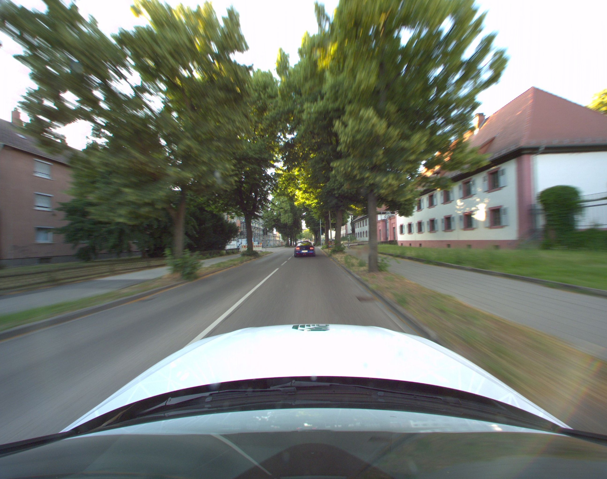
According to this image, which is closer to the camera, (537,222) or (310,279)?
(310,279)

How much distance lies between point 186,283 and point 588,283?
1253 centimetres

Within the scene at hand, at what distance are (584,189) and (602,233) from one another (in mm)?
6724

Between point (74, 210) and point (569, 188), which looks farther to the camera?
point (74, 210)

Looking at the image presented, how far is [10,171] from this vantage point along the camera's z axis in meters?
17.1

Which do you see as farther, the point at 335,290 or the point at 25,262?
the point at 25,262

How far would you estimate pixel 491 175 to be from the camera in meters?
18.7

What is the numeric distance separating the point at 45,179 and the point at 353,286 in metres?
27.4

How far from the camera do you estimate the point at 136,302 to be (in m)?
6.62

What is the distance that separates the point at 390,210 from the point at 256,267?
1251 cm

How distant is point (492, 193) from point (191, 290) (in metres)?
22.4

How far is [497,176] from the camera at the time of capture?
18114 mm

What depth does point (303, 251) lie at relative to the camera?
1938cm

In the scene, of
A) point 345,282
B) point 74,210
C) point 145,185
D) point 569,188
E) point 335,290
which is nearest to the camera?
point 335,290

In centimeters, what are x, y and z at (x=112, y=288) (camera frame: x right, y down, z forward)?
(-705, 180, 819)

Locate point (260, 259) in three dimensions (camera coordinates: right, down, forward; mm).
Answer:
(-4483, 1955, 21567)

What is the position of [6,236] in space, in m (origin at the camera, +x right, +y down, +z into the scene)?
(-22.31, -0.15, 16.82)

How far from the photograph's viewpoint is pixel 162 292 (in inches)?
309

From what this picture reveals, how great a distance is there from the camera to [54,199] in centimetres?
2007

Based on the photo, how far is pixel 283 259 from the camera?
2009 cm

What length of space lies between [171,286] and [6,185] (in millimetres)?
19992

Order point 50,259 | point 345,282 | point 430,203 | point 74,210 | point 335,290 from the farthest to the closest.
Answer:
point 430,203, point 50,259, point 74,210, point 345,282, point 335,290

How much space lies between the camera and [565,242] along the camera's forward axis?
516 inches
